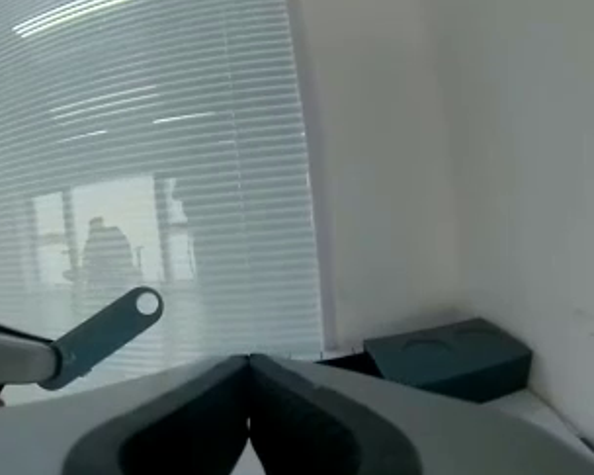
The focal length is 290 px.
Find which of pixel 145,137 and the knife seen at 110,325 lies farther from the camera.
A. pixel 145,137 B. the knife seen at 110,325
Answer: A.
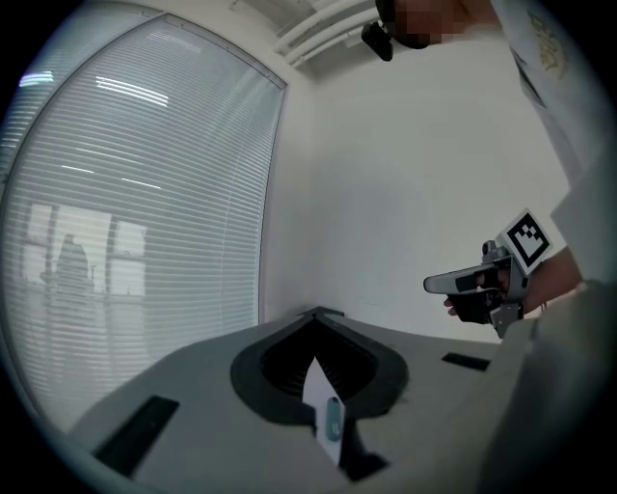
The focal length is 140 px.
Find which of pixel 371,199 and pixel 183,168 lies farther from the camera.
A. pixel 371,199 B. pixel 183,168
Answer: A.
